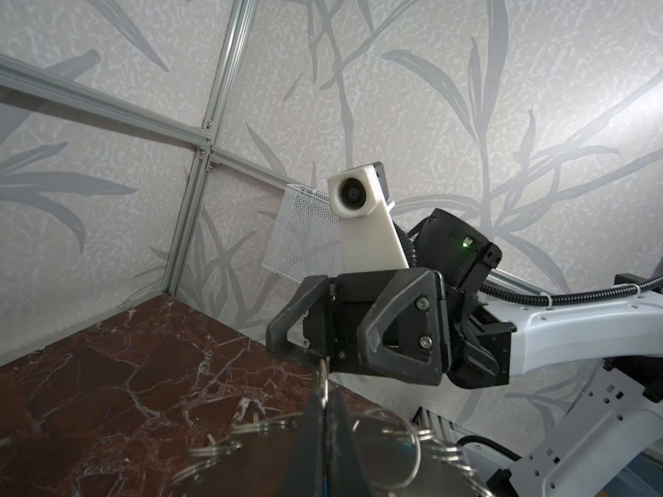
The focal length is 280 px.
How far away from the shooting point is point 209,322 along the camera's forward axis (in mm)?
679

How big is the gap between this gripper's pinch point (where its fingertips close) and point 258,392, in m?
0.523

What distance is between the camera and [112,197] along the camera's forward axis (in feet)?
1.704

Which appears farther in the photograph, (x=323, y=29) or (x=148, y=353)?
(x=323, y=29)

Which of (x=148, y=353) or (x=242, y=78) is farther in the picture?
(x=242, y=78)

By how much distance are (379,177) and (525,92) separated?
582 mm

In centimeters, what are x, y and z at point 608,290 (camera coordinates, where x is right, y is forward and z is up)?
(29.3, 30.2, -4.2)

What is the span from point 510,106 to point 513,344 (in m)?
0.521

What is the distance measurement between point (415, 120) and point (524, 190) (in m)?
0.272

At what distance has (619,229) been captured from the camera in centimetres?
58.8

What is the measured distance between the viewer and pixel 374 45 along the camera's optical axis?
61.1 centimetres

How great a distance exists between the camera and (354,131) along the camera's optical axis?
2.115 feet

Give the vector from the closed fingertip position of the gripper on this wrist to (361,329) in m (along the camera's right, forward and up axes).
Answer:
(0.016, 0.035, 0.016)

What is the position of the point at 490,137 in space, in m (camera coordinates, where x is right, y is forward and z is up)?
(0.338, 0.601, 0.221)

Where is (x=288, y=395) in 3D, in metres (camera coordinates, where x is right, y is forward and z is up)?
(-0.090, 0.574, -0.284)

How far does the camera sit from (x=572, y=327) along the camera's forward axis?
0.904 ft

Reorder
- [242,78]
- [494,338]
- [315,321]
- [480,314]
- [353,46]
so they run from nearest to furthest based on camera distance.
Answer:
[315,321] < [494,338] < [480,314] < [353,46] < [242,78]

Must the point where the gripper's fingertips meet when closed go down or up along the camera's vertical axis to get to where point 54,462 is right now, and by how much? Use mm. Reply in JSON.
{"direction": "down", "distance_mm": 190}

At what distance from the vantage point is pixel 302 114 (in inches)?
25.88

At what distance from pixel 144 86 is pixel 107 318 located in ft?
1.416

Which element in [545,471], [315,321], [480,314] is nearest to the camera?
[315,321]

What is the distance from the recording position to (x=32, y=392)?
15.16 inches

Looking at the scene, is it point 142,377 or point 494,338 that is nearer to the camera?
point 494,338

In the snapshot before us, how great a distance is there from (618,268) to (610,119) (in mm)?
284

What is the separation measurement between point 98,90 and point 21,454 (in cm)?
45.5

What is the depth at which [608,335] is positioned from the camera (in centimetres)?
28.0

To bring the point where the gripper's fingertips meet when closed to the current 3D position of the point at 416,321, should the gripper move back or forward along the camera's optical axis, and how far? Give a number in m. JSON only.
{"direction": "forward", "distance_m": 0.079}
